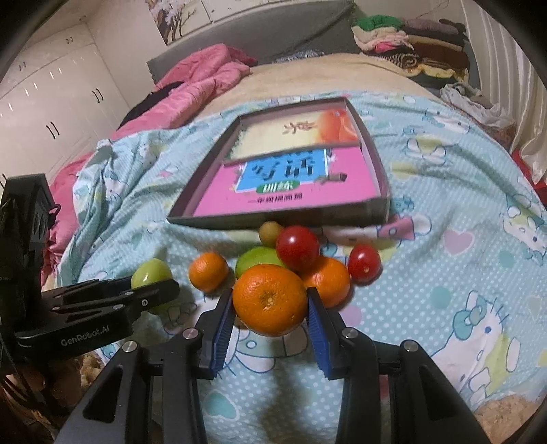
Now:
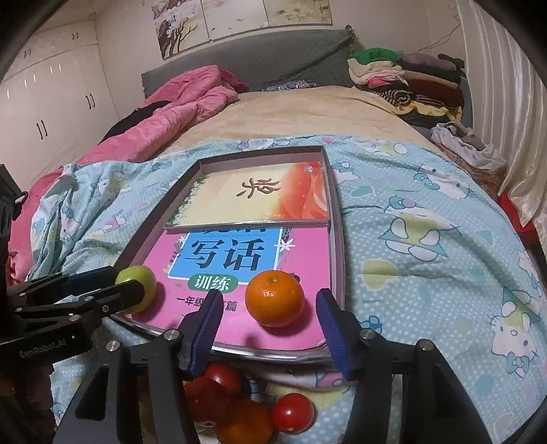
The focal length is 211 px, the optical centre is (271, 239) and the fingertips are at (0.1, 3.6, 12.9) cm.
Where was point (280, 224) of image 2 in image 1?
[323, 146]
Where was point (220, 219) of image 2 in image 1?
[273, 149]
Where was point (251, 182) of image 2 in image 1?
[292, 124]
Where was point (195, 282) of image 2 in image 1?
[263, 189]
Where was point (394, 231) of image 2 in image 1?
[409, 147]
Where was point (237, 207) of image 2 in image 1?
[285, 140]
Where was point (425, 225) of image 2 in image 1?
[433, 143]
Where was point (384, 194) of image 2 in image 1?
[399, 127]
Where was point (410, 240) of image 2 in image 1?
[423, 153]
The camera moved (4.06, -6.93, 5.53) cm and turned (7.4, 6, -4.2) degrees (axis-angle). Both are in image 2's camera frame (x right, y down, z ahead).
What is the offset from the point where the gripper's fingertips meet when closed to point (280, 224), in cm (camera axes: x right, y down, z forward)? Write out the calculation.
Match in image 1: (323, 146)
Lens distortion: too large to triangulate
Estimated depth ≈ 22.0 cm
Right of the camera = (x - centre x) × depth / focal length = (280 - 271) × 22.0 / 211 = 0.9 cm
Down from the camera = (y - centre y) × depth / focal length = (224 - 239) × 22.0 / 211 = -1.6 cm
From the fingertips = (right, down, depth) - fingertips = (0.9, -1.6, 22.0) - (0.1, 3.6, 12.9) = (0.8, -5.2, 9.1) cm
Between the fingers? no
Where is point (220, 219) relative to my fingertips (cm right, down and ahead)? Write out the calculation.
Match in image 1: (273, 149)
Lens distortion: too large to triangulate
Estimated depth ≈ 23.9 cm
Right of the camera = (x - centre x) × depth / focal length = (220 - 271) × 23.9 / 211 = -5.8 cm
Down from the camera = (y - centre y) × depth / focal length = (219 - 239) × 23.9 / 211 = -2.3 cm
From the fingertips = (right, down, depth) - fingertips = (-5.8, -2.3, 23.9) - (0.1, 3.6, 12.9) = (-5.9, -5.9, 11.0) cm
Between the fingers? no
